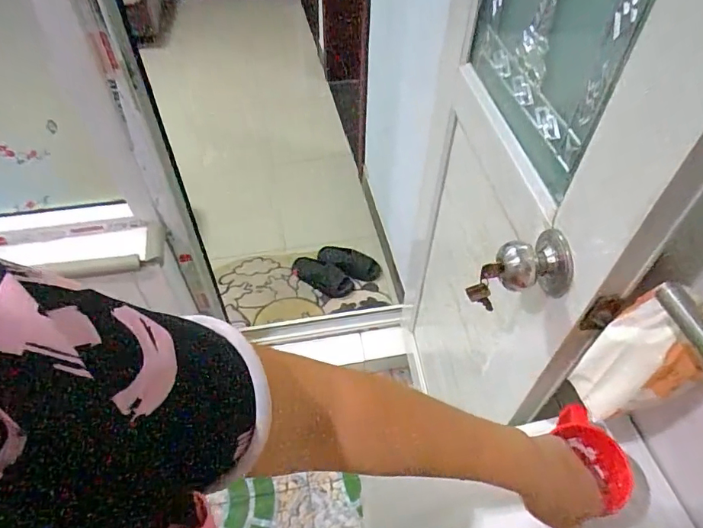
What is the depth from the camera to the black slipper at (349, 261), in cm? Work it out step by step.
Opposite edges: (321, 248), (379, 277)
Real size across the view ≈ 24.9 cm
Size in pixels = sqrt((379 - 321)^2 + (277 - 248)^2) = 65 px
Focal length ≈ 470 px
Distance from the camera = focal length * real size / size in pixels = 470 * 24.9 / 65 = 180.0 cm
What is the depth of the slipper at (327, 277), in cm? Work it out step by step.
Opposite edges: (296, 259), (351, 292)
Real size across the view ≈ 24.8 cm
Size in pixels = sqrt((351 - 296)^2 + (292 - 259)^2) = 64 px
Distance from the camera = focal length * real size / size in pixels = 470 * 24.8 / 64 = 182.1 cm
